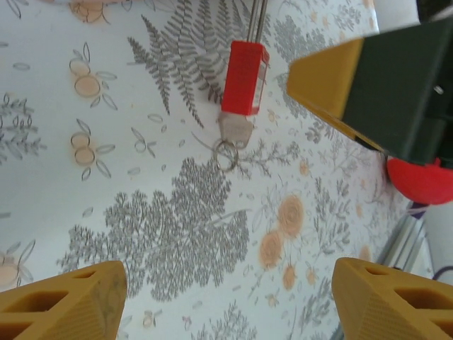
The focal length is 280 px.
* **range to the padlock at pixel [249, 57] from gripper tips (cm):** 13
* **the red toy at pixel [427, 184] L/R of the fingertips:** right
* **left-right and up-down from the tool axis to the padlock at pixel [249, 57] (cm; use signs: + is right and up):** [1, 6]
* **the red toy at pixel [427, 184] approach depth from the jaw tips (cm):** 29
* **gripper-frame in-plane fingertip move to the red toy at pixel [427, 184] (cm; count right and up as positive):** [29, -12]
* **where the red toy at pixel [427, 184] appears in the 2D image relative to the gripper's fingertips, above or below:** above
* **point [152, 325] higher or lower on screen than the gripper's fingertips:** lower
